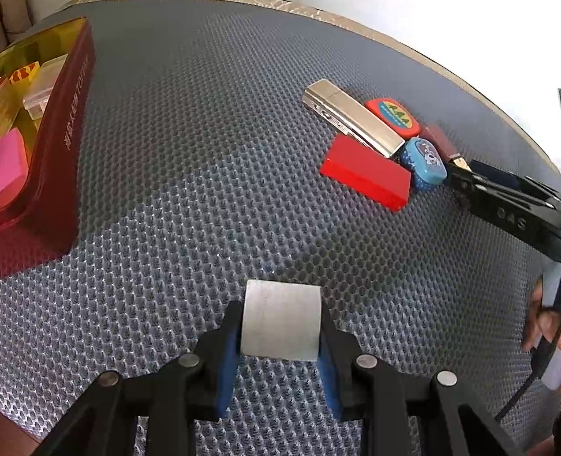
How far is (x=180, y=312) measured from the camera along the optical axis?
121mm

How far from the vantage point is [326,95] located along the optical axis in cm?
18.9

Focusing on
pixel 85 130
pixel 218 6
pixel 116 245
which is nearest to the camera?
pixel 116 245

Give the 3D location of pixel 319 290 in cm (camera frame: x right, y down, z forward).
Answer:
(1.5, 2.4, 10.4)

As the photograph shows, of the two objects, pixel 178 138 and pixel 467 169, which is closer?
pixel 178 138

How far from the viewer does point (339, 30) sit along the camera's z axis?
0.979 feet

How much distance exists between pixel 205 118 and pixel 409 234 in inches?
6.39

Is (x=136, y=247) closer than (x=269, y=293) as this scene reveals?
No

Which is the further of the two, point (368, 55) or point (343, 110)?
point (368, 55)

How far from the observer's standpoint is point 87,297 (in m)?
0.111

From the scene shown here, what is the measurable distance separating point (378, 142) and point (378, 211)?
0.050m

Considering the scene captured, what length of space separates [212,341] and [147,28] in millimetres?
333

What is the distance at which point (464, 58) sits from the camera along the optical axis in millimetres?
348

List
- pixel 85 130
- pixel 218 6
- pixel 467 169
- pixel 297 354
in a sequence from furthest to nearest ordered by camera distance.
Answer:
pixel 218 6 > pixel 467 169 > pixel 85 130 > pixel 297 354

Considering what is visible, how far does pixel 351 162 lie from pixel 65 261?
18.2 cm

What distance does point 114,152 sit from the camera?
150 millimetres

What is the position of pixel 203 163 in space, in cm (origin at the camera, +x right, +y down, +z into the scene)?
(-4.7, -4.0, 15.9)

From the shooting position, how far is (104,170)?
0.470 ft

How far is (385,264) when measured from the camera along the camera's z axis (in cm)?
15.6

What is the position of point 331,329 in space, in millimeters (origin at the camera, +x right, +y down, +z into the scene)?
(19, 37, 95)

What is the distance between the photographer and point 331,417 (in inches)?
4.45

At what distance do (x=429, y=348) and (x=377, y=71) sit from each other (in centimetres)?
28.4

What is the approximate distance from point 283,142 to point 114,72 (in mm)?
175
